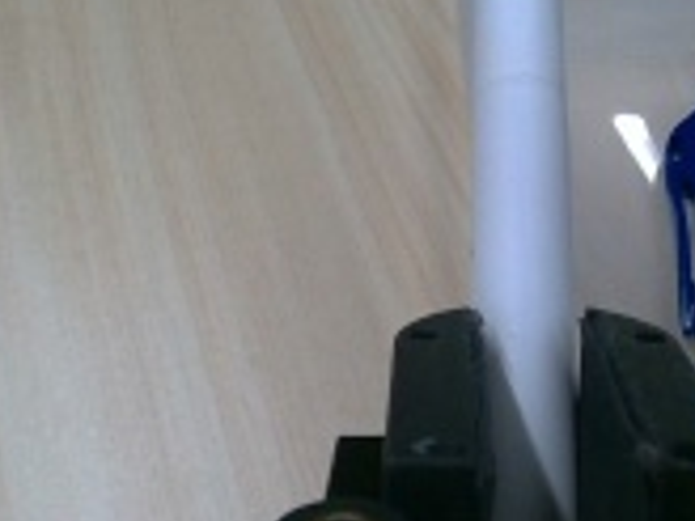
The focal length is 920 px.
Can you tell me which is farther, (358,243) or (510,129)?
(358,243)

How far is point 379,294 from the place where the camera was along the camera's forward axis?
0.611ft

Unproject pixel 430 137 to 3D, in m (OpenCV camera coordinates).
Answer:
(0.019, -0.027, 0.203)

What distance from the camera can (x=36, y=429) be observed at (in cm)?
18.0

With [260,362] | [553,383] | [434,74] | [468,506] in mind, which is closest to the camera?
[468,506]

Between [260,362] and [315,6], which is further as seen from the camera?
[315,6]

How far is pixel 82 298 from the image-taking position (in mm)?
192

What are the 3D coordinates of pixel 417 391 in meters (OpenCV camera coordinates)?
(0.006, 0.011, 0.078)

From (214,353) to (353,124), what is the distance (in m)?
0.06

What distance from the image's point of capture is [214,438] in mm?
175

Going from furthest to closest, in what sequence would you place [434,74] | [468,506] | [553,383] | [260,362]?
[434,74], [260,362], [553,383], [468,506]

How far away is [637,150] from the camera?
0.20 metres

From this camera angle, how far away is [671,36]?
0.21 metres

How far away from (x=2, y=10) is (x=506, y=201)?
0.18 metres

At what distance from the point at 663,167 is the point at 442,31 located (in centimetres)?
6.0

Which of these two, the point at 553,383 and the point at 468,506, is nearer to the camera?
the point at 468,506

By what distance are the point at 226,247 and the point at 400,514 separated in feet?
0.44

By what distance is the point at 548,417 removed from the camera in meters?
0.09

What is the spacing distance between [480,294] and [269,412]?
0.299 feet

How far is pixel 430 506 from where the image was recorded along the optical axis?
2.65 inches

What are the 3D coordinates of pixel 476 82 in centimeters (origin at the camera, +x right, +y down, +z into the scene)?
(1.5, -2.0, 10.4)

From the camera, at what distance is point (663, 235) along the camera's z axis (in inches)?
7.30
